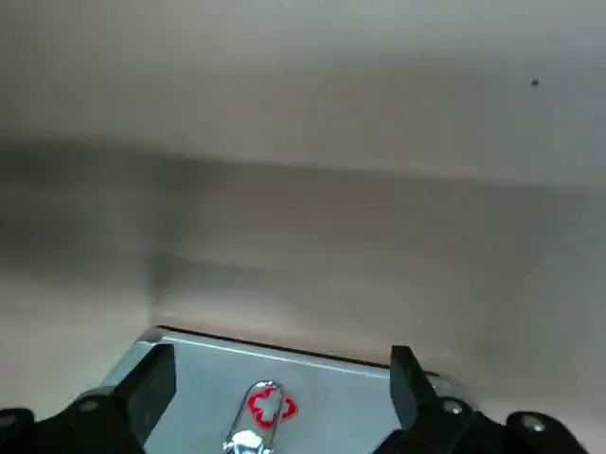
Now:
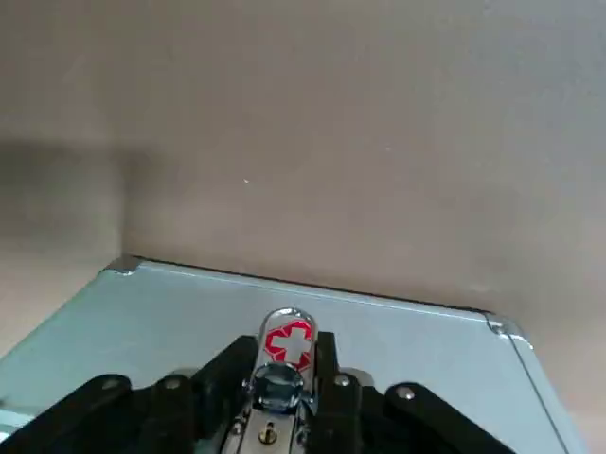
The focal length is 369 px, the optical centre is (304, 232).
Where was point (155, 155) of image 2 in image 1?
[171, 259]
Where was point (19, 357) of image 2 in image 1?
hidden
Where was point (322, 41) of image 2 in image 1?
[281, 191]
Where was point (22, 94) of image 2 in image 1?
[77, 219]
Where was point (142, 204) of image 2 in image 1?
[163, 291]
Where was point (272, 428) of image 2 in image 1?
out of view
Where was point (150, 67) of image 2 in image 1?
[163, 205]
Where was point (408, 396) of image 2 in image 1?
on the gripper
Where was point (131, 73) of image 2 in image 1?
[150, 208]
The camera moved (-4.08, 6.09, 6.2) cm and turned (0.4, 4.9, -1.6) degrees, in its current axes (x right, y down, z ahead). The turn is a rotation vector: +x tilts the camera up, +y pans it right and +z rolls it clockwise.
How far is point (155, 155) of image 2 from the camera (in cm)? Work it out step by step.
Match in image 1: (171, 259)
Lens distortion: small
With the camera's turn undone = (171, 259) rotated by (-0.4, -4.9, 1.6) degrees = (133, 258)
Shift in y = 258 − 155 = 103 px
Pixels from centre = 258 − 232 = 26 px
Depth = (focal length × move down − pixels from centre × move ahead) ÷ shift = (369 × 6.09 − 26 × 6.2) ÷ 103 = (2247.21 − 161.2) ÷ 103 = 2086.01 ÷ 103 = 20.3 cm
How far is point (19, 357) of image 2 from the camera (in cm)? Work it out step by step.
Match in image 1: hidden, so can't triangulate
Depth by eye ≈ 15.2 cm
